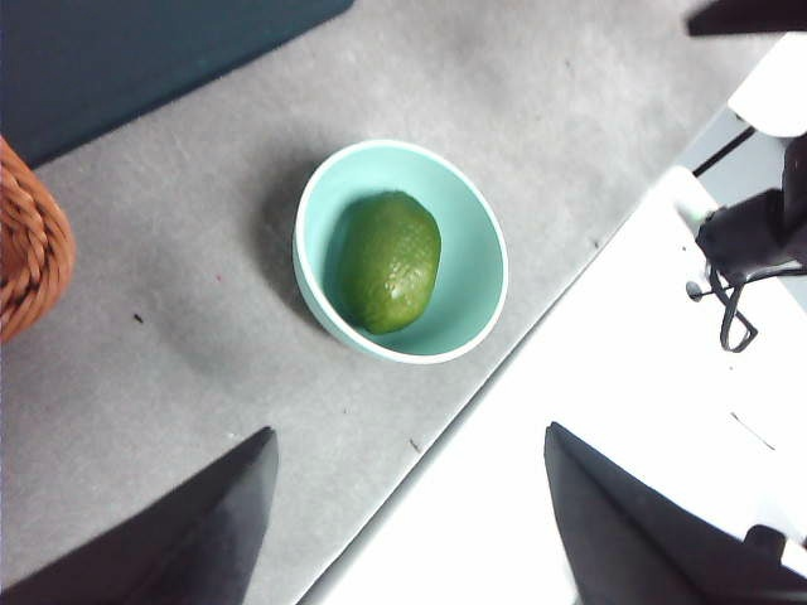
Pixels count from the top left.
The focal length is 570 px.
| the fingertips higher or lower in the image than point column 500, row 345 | lower |
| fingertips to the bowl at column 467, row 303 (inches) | 8 |
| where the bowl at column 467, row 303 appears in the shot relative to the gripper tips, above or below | above |
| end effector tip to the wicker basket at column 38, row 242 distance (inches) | 7 |
